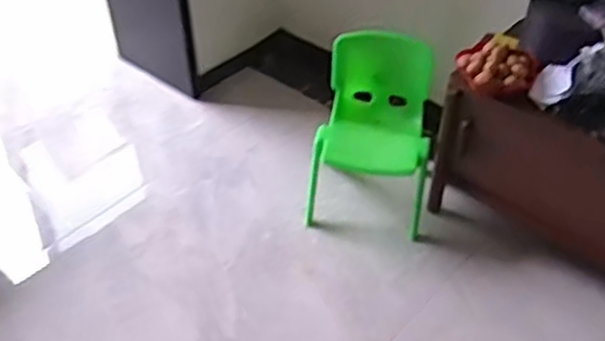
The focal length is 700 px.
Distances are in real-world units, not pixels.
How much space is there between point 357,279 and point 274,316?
218mm

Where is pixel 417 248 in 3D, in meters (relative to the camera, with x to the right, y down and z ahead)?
(0.287, 0.194, 1.723)

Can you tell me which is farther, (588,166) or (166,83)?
(166,83)

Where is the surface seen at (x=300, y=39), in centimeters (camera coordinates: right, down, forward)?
(0.0, -39.9, 227.1)

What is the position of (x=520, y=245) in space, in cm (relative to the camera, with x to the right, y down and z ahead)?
(53.7, 18.3, 167.5)

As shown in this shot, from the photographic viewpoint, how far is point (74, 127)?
96.71 inches

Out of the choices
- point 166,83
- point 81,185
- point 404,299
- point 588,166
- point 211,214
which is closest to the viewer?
point 588,166

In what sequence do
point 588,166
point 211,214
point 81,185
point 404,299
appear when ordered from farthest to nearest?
point 81,185, point 211,214, point 404,299, point 588,166

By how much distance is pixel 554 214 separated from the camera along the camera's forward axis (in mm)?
1550

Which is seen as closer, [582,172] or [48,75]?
[582,172]

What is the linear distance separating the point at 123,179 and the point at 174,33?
61.3cm

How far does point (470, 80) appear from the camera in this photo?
1.473m

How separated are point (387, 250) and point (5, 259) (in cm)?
138.0

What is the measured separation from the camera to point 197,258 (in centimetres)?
177.6

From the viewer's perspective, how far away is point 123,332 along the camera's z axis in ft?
5.330

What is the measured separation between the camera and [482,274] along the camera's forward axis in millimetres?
1630

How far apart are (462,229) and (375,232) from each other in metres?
0.228

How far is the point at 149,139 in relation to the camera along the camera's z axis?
2.114 metres

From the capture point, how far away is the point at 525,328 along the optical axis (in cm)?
149.4

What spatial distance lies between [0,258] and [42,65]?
2.118 feet

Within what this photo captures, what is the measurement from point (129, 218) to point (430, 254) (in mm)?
811

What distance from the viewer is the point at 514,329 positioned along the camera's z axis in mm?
1493

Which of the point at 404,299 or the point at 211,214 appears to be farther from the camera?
the point at 211,214
